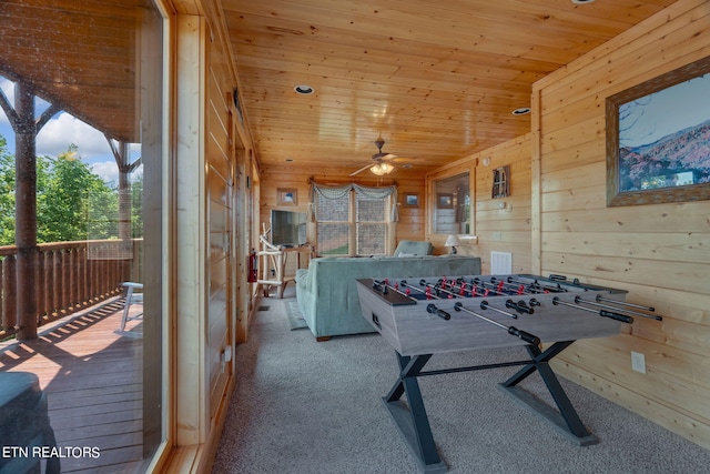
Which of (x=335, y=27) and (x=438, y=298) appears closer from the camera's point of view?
(x=438, y=298)

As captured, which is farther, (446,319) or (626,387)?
(626,387)

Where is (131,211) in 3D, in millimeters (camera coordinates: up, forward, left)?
(89, 1104, 780)

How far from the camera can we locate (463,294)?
6.12 feet

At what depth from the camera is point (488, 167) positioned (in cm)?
530

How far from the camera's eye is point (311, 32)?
7.09 feet

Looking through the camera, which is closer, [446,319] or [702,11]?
[446,319]

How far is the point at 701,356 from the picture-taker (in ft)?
5.73

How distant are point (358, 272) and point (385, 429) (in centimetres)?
158

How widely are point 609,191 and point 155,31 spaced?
2.77 metres

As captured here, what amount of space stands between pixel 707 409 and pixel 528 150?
355 cm

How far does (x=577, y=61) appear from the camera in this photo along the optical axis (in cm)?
244

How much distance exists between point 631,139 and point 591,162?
0.91 ft

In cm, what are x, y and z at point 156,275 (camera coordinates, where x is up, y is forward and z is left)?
(-16, 130, 81)

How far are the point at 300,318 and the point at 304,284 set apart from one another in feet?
1.92

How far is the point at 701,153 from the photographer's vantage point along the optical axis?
173cm

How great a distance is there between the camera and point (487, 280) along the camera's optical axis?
229cm

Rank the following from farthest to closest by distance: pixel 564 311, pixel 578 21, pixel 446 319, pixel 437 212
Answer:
pixel 437 212 > pixel 578 21 > pixel 564 311 > pixel 446 319

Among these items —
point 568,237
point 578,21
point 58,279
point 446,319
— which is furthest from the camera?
point 568,237

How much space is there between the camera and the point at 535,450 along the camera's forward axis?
1671 millimetres

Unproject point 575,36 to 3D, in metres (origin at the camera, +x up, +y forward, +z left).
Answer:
(1.37, 2.16, -1.50)

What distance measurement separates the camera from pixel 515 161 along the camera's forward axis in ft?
15.5

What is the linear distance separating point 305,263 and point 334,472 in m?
5.33
